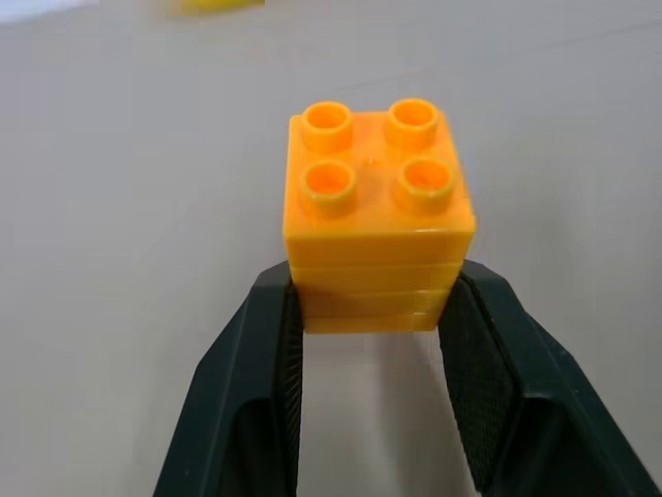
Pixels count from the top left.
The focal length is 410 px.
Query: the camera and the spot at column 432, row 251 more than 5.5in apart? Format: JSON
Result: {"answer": false}
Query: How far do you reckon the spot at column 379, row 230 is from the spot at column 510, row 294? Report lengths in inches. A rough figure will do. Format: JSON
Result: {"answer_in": 1}
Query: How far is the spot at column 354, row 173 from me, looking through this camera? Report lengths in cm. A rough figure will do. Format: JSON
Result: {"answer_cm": 7}
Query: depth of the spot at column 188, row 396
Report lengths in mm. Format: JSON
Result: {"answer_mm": 61}
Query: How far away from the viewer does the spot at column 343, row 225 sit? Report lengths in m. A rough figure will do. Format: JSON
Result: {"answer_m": 0.07}
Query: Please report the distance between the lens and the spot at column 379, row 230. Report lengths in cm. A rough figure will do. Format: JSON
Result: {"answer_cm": 7}
